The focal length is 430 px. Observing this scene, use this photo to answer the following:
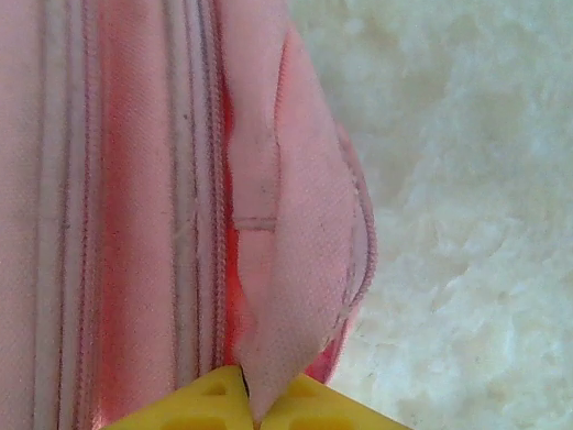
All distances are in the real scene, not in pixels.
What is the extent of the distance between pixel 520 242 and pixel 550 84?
15.0cm

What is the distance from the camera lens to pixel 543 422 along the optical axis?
0.394 metres

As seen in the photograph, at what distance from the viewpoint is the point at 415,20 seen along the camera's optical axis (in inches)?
14.22

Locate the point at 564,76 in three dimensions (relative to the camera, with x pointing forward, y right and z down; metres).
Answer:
(0.422, 0.258, -0.128)

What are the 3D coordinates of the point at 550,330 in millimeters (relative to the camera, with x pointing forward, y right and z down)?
(401, 239, 105)

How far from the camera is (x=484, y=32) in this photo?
0.388 meters

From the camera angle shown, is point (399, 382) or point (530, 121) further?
point (530, 121)

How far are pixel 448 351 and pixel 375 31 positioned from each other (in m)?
0.263

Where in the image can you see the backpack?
(283, 243)

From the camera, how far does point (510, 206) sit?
1.280ft

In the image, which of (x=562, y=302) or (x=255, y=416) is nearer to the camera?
(x=255, y=416)

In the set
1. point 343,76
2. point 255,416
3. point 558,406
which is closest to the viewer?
point 255,416

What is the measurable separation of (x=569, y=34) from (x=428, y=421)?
0.374m

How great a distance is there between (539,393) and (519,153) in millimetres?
215

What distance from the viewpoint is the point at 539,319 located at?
1.303 ft

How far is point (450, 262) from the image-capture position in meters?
0.363

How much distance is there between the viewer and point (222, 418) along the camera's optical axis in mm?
68

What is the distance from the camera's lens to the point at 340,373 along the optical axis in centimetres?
32.1
